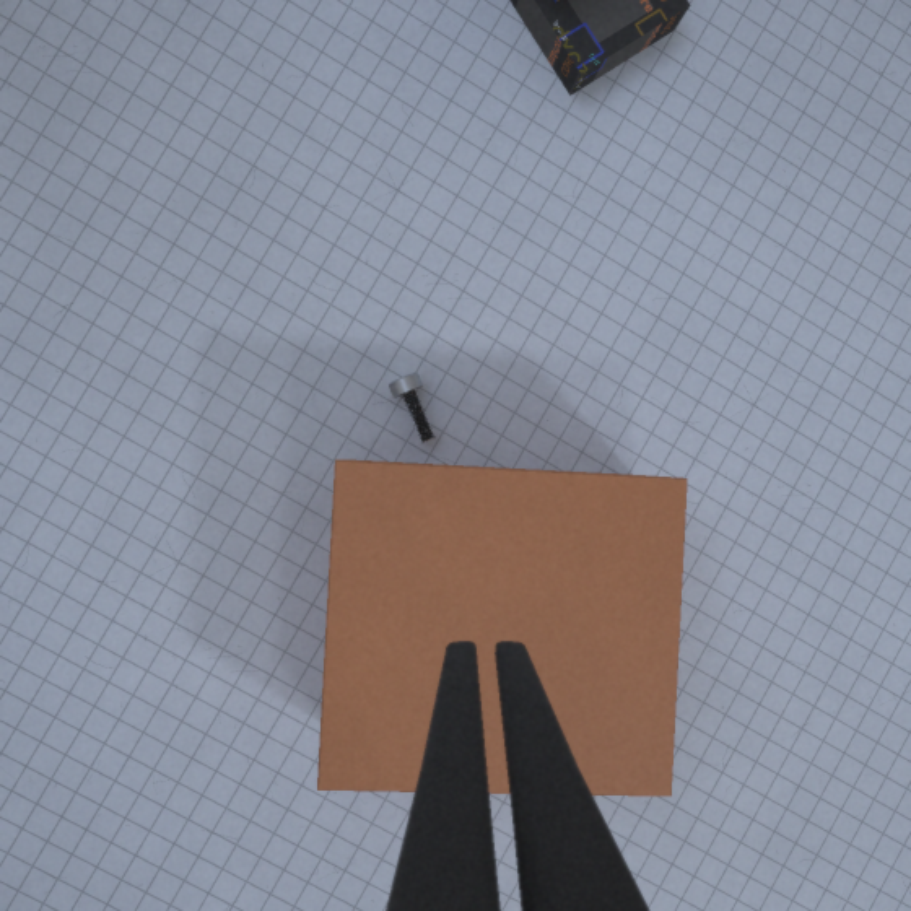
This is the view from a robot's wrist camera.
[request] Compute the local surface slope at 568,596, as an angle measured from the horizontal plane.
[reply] 0°.
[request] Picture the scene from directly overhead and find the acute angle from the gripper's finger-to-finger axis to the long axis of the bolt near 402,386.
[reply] 67°.
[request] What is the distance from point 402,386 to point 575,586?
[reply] 0.12 meters.
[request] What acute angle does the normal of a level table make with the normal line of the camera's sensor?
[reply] 5°.
